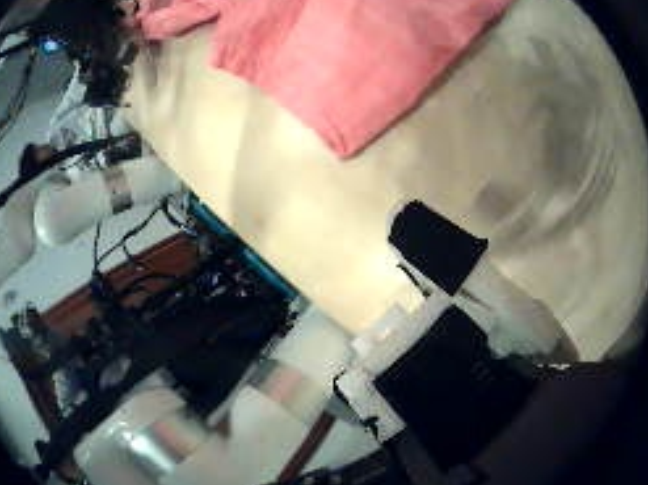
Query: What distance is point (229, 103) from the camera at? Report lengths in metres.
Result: 0.165
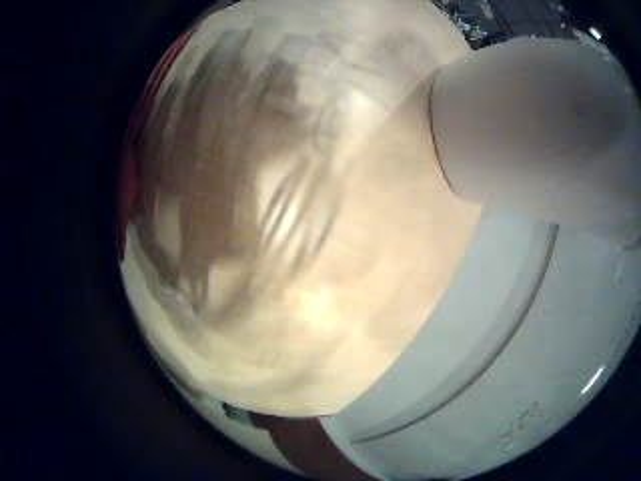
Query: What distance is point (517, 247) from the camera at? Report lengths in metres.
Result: 0.448
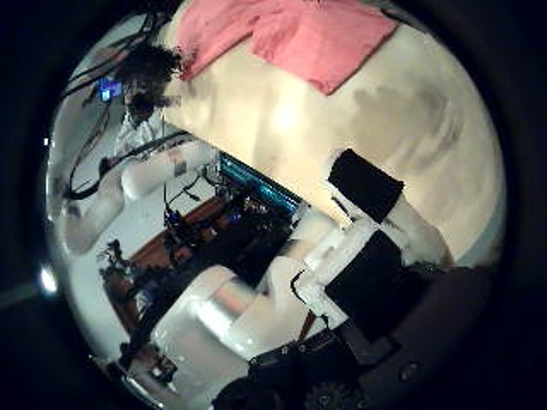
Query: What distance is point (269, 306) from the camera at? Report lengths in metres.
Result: 0.146
